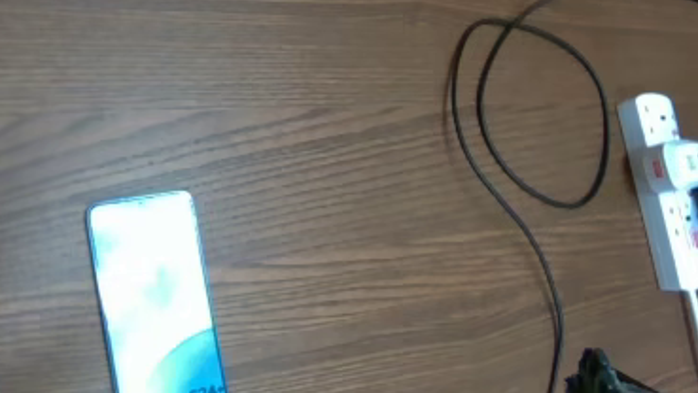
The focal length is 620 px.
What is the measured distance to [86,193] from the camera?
41.4cm

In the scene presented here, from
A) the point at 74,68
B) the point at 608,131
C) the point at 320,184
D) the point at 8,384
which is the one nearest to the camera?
the point at 8,384

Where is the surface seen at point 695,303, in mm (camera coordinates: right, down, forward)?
(358, 111, 683)

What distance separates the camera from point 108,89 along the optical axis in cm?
43.2

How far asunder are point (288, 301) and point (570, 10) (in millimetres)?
451

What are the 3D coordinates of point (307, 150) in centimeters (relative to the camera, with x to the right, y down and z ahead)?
(-3.5, -3.8, 50.3)

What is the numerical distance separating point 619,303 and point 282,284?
1.199ft

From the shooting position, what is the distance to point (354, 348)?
1.632 ft

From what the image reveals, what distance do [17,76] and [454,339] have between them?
1.331 ft

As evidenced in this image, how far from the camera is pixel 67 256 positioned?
402 mm

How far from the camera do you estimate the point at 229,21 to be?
1.598 feet

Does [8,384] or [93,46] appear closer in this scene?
[8,384]

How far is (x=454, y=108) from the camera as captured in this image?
1.920 feet

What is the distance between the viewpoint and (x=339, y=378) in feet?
1.598

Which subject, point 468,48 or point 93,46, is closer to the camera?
point 93,46

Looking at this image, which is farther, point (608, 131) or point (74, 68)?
point (608, 131)

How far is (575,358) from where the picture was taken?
23.95 inches

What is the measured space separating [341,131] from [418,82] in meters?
0.098

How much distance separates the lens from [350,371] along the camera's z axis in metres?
0.493

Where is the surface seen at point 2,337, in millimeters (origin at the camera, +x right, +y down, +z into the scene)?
(-223, 91, 376)

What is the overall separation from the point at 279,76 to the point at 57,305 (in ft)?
0.800

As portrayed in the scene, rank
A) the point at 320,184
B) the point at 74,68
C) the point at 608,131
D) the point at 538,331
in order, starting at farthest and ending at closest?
the point at 608,131
the point at 538,331
the point at 320,184
the point at 74,68

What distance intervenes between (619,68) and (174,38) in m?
0.496
